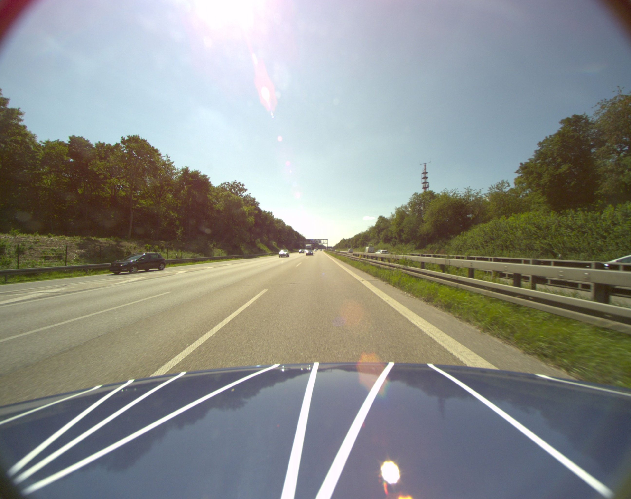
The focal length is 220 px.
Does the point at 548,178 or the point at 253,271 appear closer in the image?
the point at 253,271

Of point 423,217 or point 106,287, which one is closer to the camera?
point 106,287

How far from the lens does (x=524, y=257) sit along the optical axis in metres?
27.0

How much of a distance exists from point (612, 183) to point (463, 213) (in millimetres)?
26682

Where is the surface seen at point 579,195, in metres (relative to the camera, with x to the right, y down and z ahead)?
(30.49, -6.51, 25.68)

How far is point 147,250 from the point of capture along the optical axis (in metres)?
28.6

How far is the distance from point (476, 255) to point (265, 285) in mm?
37842

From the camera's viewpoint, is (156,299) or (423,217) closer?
(156,299)

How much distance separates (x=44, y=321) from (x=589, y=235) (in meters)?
37.6

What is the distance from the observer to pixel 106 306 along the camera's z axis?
7052 millimetres

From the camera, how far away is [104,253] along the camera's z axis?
2298 centimetres

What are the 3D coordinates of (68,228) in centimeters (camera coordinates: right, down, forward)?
(-4243, -404, 3792)

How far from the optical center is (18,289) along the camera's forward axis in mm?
11265

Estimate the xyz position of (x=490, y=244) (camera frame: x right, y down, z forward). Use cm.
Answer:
(2676, -120, 3421)

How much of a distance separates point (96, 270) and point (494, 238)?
49672 millimetres

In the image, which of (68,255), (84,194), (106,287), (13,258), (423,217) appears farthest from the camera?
(423,217)

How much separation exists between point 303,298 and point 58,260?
80.8 ft

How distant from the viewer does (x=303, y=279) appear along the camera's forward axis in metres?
12.4

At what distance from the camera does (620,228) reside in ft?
63.2

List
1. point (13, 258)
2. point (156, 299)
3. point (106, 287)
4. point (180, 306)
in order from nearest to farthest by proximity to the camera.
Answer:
point (180, 306) < point (156, 299) < point (106, 287) < point (13, 258)

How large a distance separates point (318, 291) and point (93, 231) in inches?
1743

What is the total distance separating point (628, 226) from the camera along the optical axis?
64.5 feet

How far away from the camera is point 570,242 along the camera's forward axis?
23024mm
